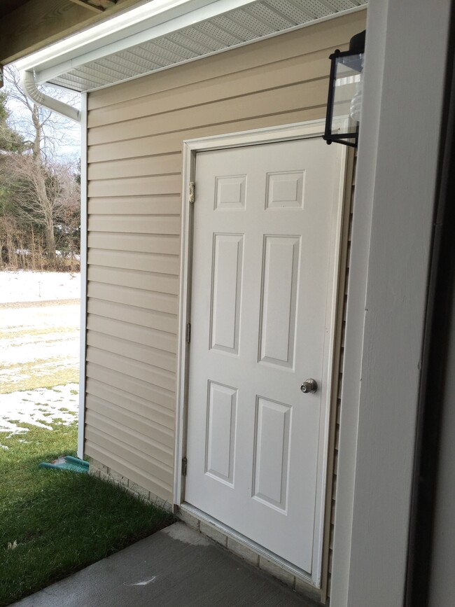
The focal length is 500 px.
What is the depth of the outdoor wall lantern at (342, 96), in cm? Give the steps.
Opposite edges: (363, 30), (354, 148)
Physical size ~ 35.0 cm
Size in pixels = sqrt((363 - 354)**2 + (148 - 30)**2) = 118 px
Depth = focal length * physical size / size in pixels = 500 * 35.0 / 118 = 148.3 cm
